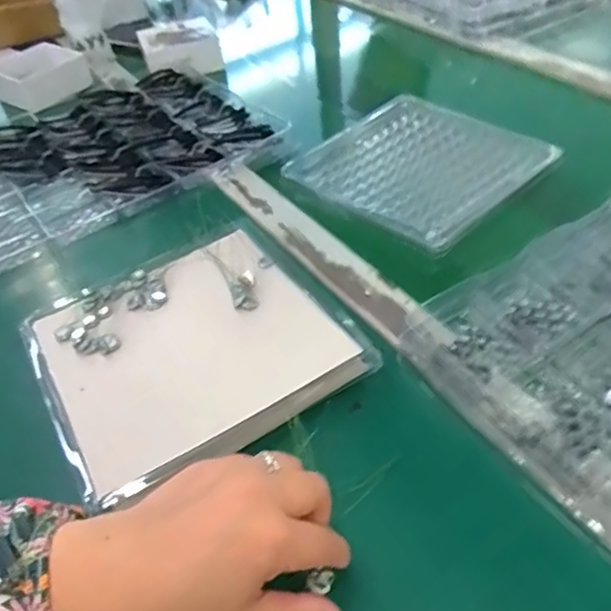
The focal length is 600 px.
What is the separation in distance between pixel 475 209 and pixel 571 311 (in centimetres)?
16.5

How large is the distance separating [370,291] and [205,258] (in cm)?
14.1

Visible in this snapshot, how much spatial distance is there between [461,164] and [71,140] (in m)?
0.462

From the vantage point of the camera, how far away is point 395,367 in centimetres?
43.5

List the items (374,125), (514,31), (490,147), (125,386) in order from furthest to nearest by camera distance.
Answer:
(514,31) → (374,125) → (490,147) → (125,386)

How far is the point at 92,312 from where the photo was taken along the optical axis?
1.583 ft

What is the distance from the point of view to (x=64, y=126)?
0.764 meters

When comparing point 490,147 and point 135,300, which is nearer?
point 135,300

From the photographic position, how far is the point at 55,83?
0.875m

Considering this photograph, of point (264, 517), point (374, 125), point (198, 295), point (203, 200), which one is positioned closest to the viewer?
point (264, 517)

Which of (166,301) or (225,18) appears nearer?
(166,301)

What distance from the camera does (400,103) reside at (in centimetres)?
73.7

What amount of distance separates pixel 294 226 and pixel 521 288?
222 mm

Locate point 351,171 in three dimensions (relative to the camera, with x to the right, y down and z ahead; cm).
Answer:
(5.0, -14.4, 64.4)

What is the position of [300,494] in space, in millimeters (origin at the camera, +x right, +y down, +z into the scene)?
(-3, 94, 297)

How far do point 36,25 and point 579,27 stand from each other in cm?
93.0

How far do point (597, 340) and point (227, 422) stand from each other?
0.256 metres

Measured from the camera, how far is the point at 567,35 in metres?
0.913

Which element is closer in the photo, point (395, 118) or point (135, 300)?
point (135, 300)

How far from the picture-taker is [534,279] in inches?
18.07

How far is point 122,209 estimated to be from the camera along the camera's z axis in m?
0.609

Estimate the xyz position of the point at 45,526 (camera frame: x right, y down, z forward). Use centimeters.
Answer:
(-12.0, 10.2, 27.7)

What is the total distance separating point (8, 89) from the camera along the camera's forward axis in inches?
34.58
